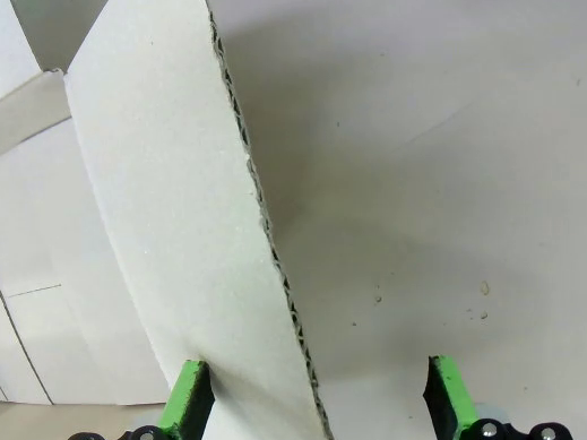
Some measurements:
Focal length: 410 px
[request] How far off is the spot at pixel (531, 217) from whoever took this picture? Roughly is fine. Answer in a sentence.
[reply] Looking through the camera, the spot at pixel (531, 217) is about 25cm away.
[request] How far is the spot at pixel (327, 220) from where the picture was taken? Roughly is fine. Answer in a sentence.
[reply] Measured from the camera, the spot at pixel (327, 220) is 26cm away.
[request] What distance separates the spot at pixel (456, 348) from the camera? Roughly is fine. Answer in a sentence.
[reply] Looking through the camera, the spot at pixel (456, 348) is about 28cm away.
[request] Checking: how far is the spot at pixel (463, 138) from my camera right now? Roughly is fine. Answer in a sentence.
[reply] Judging by eye, the spot at pixel (463, 138) is 24cm from the camera.
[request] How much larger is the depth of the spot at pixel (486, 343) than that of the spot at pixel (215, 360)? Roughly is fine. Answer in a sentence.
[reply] The spot at pixel (486, 343) is farther from the camera than the spot at pixel (215, 360) by 14cm.
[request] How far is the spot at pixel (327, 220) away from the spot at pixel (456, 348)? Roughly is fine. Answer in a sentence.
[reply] The real-world distance between the spot at pixel (327, 220) and the spot at pixel (456, 348) is approximately 14cm.
